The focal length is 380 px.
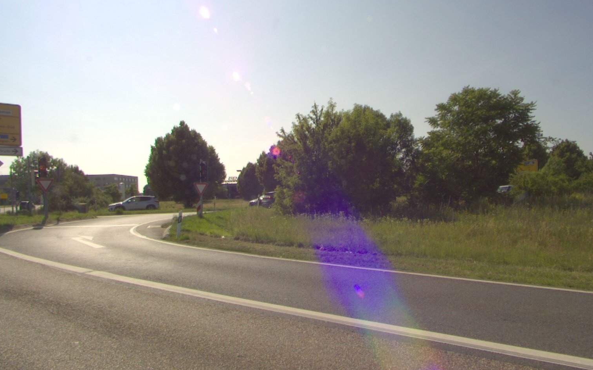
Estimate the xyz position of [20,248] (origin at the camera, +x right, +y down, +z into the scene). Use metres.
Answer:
(-8.20, 1.81, 11.70)

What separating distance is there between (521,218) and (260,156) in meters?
39.3

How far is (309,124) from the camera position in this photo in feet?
90.4

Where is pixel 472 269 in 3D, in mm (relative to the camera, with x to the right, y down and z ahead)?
(3815, 1749, 8131)

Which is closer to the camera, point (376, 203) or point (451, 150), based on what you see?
point (376, 203)

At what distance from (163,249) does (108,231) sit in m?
6.91

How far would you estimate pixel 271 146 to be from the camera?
55.4 m

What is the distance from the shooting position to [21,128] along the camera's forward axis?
2216cm

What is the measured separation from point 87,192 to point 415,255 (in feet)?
243

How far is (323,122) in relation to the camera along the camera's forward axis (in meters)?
25.9

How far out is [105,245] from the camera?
12305mm

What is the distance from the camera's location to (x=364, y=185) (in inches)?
1013

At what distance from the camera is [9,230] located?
17269 mm

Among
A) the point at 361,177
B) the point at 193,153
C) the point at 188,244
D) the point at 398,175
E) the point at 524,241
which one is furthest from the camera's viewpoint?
the point at 193,153

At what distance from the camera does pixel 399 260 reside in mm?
9216

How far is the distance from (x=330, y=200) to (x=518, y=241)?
505 inches

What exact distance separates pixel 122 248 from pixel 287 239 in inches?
199

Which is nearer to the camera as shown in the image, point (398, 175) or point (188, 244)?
point (188, 244)

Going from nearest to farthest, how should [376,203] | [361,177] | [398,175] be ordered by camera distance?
[361,177]
[376,203]
[398,175]

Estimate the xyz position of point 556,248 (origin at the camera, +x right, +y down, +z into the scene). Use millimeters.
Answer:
(6958, 1641, 9975)

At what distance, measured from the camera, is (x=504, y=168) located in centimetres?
2828

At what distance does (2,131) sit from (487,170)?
3235 centimetres

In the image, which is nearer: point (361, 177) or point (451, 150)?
point (361, 177)
